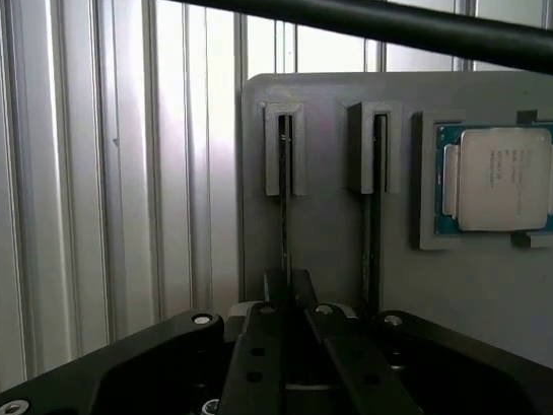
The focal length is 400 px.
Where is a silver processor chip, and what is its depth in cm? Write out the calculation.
Location: (503, 180)
Opposite edges: (504, 128), (504, 230)
Apparent span = 230 - 128 = 102 px
True span ≈ 4.2 cm
Depth = focal length × true span / apparent span = 400 × 4.2 / 102 = 16.5 cm
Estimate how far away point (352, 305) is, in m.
0.180
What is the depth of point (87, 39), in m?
0.175
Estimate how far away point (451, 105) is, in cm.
17.1
